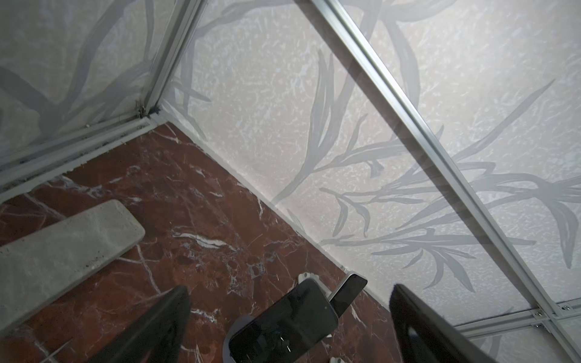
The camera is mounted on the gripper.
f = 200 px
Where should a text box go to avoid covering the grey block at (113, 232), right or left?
right
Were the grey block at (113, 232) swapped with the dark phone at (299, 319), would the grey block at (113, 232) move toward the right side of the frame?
yes
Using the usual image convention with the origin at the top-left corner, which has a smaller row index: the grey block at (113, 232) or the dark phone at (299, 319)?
the grey block
